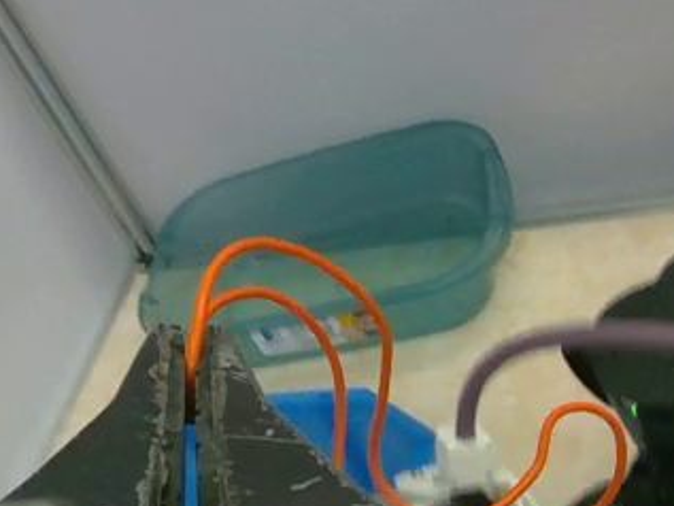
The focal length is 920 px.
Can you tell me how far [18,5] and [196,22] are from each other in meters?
0.204

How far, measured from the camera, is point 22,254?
0.968 meters

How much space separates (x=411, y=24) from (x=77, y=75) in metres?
0.378

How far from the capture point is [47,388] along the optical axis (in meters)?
0.981

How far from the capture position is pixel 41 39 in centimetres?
97.7

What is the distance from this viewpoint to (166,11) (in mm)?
929

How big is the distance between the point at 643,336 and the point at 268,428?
0.290m

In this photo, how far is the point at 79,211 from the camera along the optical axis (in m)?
1.065

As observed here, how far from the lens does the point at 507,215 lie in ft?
2.744

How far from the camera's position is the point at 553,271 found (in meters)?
0.878

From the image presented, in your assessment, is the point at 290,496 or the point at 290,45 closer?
the point at 290,496

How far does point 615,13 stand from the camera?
2.804 feet

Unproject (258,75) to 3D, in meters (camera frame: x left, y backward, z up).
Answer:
(0.086, -0.963, 0.187)

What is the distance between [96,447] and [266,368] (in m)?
0.817

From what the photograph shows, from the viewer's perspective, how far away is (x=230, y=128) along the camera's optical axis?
1017 mm

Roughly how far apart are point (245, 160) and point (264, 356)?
263 millimetres

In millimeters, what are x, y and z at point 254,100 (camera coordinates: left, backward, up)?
(92, -987, 164)

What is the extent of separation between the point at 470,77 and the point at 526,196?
0.157 m

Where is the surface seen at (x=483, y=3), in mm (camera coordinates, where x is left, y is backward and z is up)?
(-130, -868, 230)
